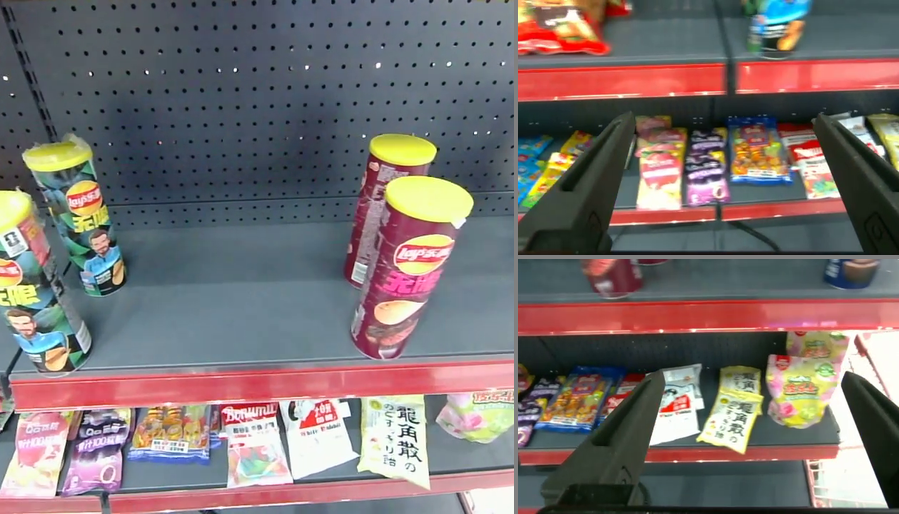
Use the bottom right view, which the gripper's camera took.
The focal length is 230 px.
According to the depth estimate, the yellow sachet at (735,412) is sixty-six centimetres from the camera.
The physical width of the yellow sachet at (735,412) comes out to twelve centimetres.
